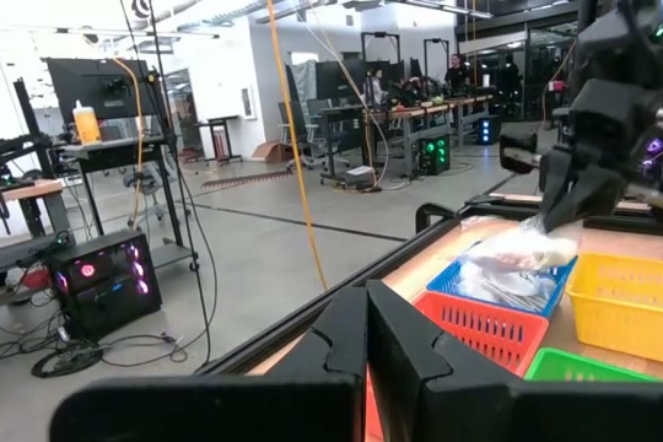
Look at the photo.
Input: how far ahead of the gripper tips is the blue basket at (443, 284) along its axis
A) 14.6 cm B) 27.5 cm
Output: B) 27.5 cm
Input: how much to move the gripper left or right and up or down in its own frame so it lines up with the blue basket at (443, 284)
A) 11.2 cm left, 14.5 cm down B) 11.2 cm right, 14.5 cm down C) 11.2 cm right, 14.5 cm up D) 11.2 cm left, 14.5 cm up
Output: B) 11.2 cm right, 14.5 cm down
